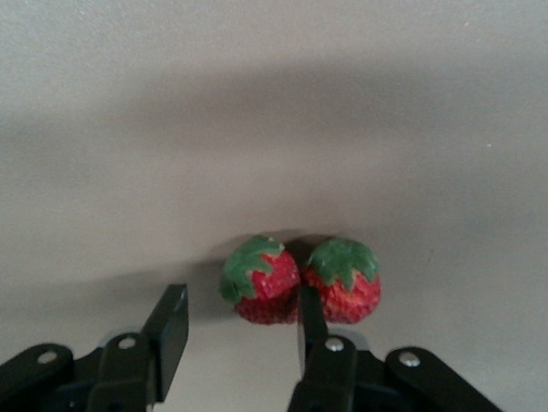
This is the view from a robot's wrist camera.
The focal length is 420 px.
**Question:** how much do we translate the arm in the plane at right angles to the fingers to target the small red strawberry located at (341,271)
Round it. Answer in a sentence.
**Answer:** The horizontal and vertical correction to target the small red strawberry located at (341,271) is 0.04 meters to the right and 0.02 meters up.

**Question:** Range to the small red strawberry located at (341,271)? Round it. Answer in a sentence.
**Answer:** Along the camera's viewing axis, the small red strawberry located at (341,271) is 0.15 meters out.

